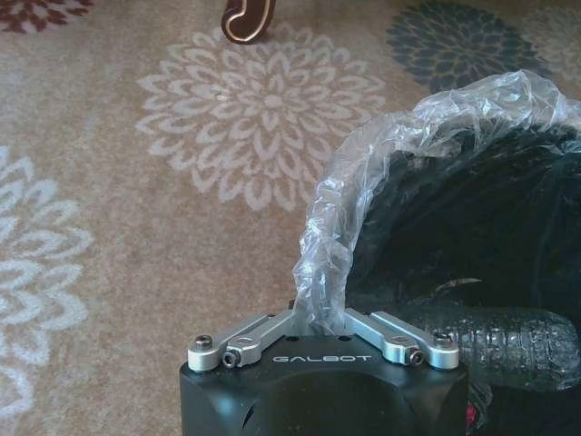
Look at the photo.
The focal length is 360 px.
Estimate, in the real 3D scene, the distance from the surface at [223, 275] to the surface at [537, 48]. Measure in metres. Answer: Just about 0.898 metres.
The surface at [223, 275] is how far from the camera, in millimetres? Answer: The camera is 479 millimetres from the surface at [223, 275].
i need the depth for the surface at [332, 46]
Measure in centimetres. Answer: Depth: 72.9 centimetres.
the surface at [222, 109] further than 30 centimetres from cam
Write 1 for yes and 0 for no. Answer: 1
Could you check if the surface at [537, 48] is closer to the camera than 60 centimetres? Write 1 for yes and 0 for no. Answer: 0
